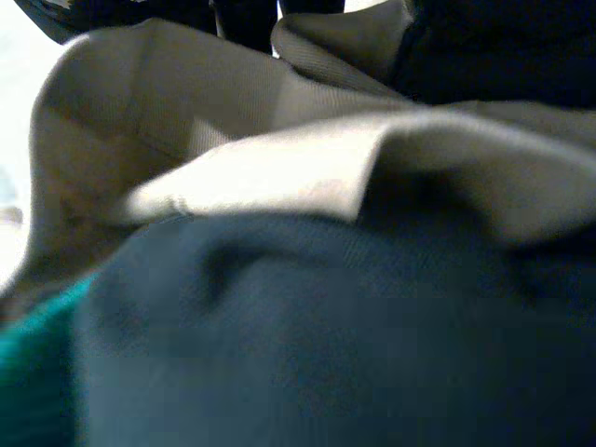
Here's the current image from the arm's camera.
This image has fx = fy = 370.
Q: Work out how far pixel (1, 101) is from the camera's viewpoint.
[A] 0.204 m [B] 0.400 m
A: [B]
